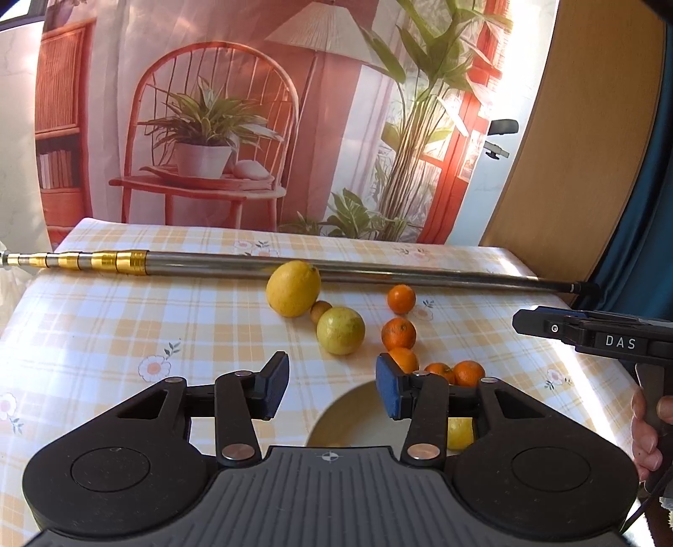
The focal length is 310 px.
Measured from the camera, the surface at (332, 323) is 30 centimeters away.
The segment joining the surface at (113, 126) and the surface at (504, 424) has a length of 85 centimeters.
The surface at (359, 264) and the surface at (478, 191) sit about 102 centimeters from each other.
The actual distance between the surface at (341, 36) and the surface at (266, 341) is close to 66 centimeters.
Comparing the surface at (113, 126) and the surface at (504, 424), the more distant object is the surface at (113, 126).
The range from the camera to the surface at (266, 341) is 31 centimeters.
